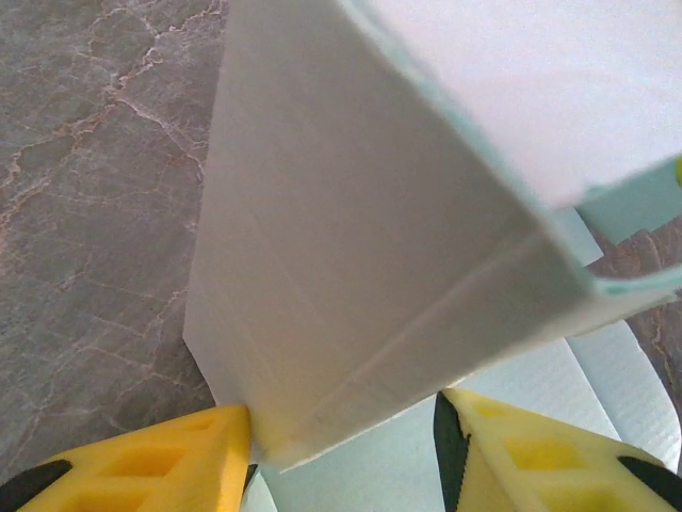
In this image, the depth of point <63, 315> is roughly 10.5 centimeters.
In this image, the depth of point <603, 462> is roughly 6.1 centimeters.
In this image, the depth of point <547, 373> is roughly 16.9 centimeters.
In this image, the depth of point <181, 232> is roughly 12.7 centimeters.
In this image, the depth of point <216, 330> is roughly 8.8 centimeters.
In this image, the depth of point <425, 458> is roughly 13.1 centimeters.
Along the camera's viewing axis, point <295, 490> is 11.1 centimeters out.
